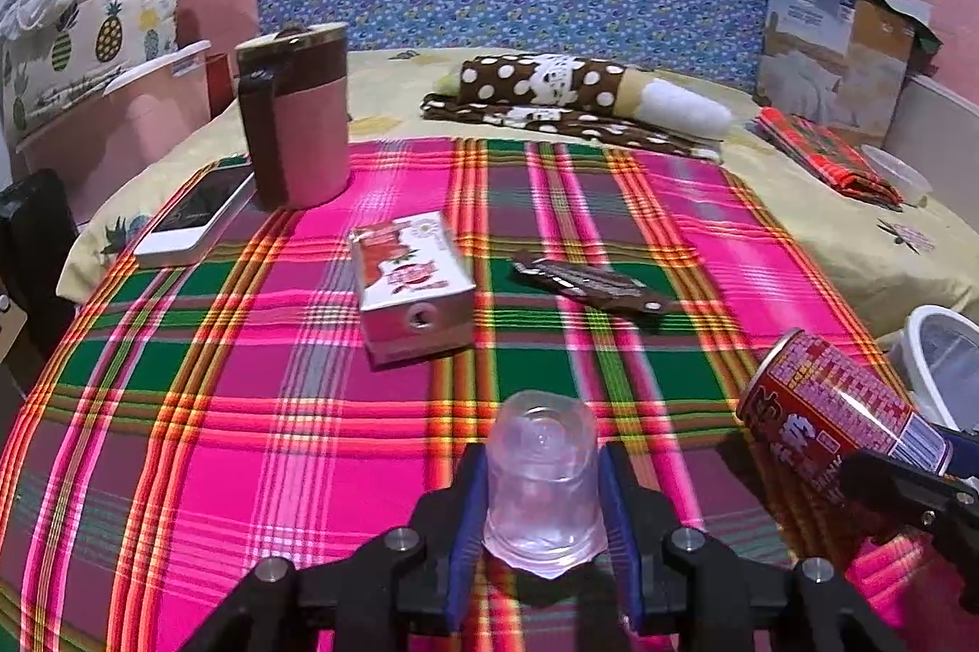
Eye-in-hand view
Query: If one sentence says the white phone is not left of centre and another says the white phone is not right of centre, which sentence is wrong, the second or the first?
A) the first
B) the second
Result: A) the first
Query: Reading the image from its top edge downward, does the white phone come after the pink mug?
A) yes
B) no
Result: A) yes
Query: If someone meant to list the brown wrapper and the pink mug from right to left but mistakenly went left to right, which would they name first, the pink mug or the brown wrapper?
A) the pink mug
B) the brown wrapper
Result: A) the pink mug
Query: Sweeping your eyes left to right across the picture, which one do you see second, the white phone or the brown wrapper?
A) the white phone
B) the brown wrapper
Result: B) the brown wrapper
Query: Starting from the centre of the picture, which direction leads toward the pink mug, right or left?
A) right
B) left
Result: B) left
